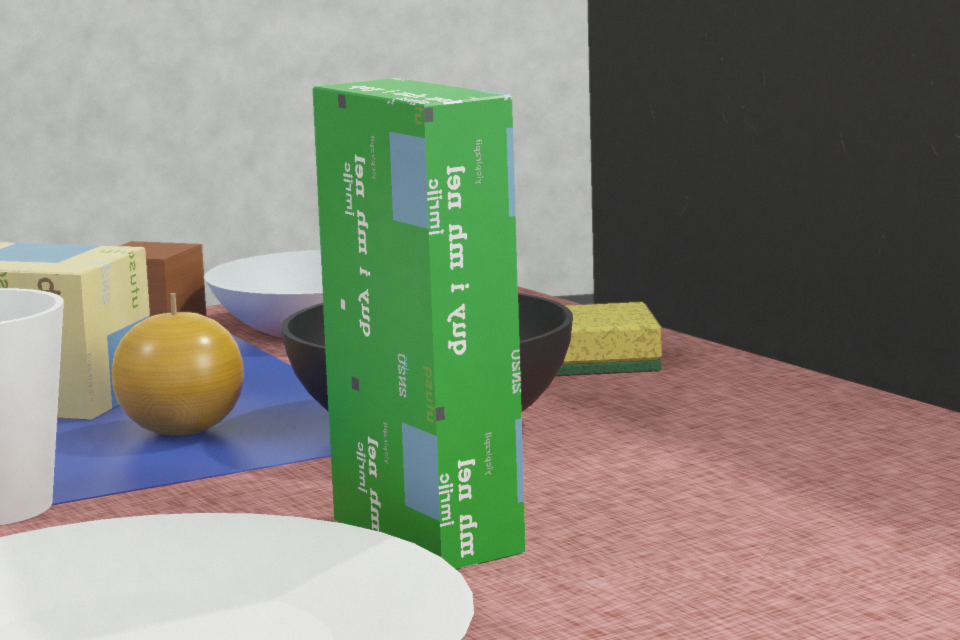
How far is pixel (129, 154) from where the picture was taken in metres? No need to be exact. Reply in plain English.
Depth: 4.3m.
Not the pixel distance, the real one: how far is pixel (93, 367) from pixel (154, 245) in metres? No need to be exact. Reply in plain English.
It comes to 0.2m.
From the viewpoint of this shot, is the box @ (422, 314) under 2m away?
Yes
How much distance separates the camera from pixel (154, 245) in metres? No need to be exact. Reply in plain English.
Its depth is about 1.2m.
Say which is nearer to the lens: pixel (450, 479) or pixel (130, 72). Reply in plain English.
The nearer one is pixel (450, 479).
Of pixel (527, 136) and pixel (811, 185), which is a longer way from the camera? Reply in plain English.
It would be pixel (527, 136).
distance camera pixel (93, 367)
Give it in metres. No need to be exact. Reply in plain English.
Around 1.0m.
